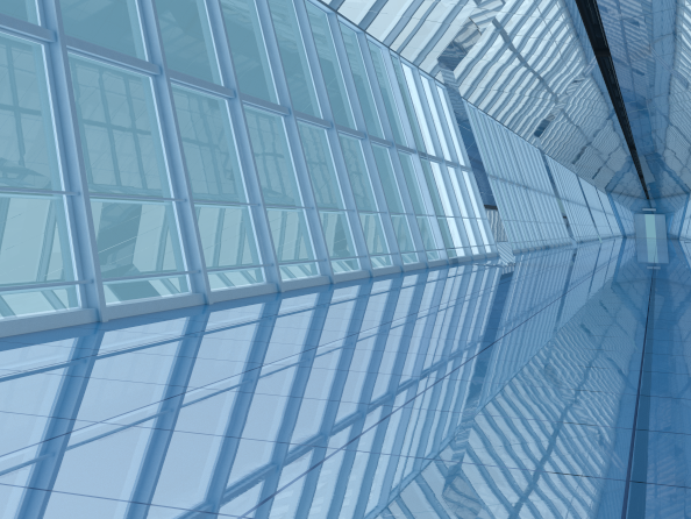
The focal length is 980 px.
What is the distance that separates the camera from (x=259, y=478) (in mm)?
3632

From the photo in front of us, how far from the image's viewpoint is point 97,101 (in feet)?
122

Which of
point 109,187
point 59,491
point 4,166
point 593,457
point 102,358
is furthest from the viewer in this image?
point 4,166

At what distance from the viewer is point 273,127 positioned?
32.0 metres

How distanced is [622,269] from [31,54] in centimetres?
2689

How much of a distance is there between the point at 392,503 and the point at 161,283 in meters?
31.1

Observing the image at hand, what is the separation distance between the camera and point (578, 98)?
2395 cm

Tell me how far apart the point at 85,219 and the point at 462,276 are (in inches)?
380

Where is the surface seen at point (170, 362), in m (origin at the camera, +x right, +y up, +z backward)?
(-1.00, -0.55, -6.14)

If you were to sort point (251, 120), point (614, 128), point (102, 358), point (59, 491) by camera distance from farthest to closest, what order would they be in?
point (251, 120)
point (614, 128)
point (102, 358)
point (59, 491)

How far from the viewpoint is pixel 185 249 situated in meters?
10.1

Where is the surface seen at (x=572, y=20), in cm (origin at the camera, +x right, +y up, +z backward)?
(325, 322, -1388)

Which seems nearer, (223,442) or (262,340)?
(223,442)

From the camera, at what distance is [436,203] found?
38142mm

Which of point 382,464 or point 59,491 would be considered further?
point 382,464

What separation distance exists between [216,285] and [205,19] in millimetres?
9560

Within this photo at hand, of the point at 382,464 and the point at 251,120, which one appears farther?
the point at 251,120

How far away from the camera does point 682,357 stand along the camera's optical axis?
7327 millimetres

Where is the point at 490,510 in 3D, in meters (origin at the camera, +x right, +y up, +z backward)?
(0.42, -0.69, -3.39)

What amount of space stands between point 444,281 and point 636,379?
9234 mm

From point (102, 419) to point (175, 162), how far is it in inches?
233

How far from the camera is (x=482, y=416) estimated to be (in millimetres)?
4907

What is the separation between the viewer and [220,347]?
272 inches
